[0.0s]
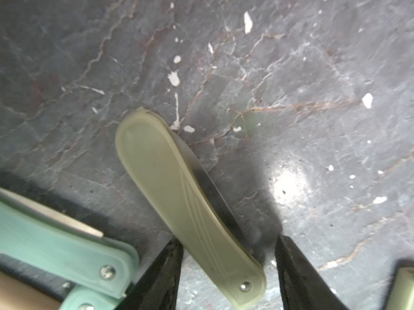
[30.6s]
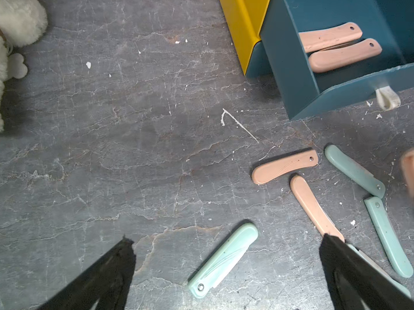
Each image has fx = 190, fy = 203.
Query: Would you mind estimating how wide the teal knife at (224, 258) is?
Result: 27 mm
